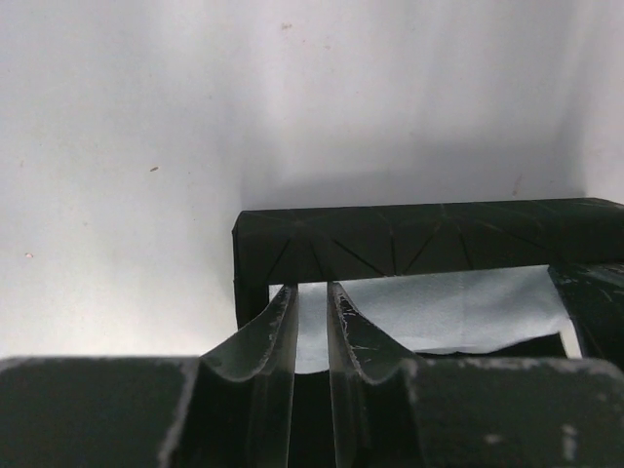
How far would I have to move to get from point (556, 259) to point (229, 79) in a straight line? Answer in inches. -> approx 5 in
Find the distance between point (565, 156) and point (452, 232). Answer in inches. -> Roughly 3 in.
What's the camera's distance to point (565, 156)? Answer in inches. -> 6 in, roughly.
Which of the two, point (90, 338) or point (409, 228), is further from the camera? -> It's point (90, 338).
How far back from the lens is point (452, 232)? Answer in inches. -> 5 in.
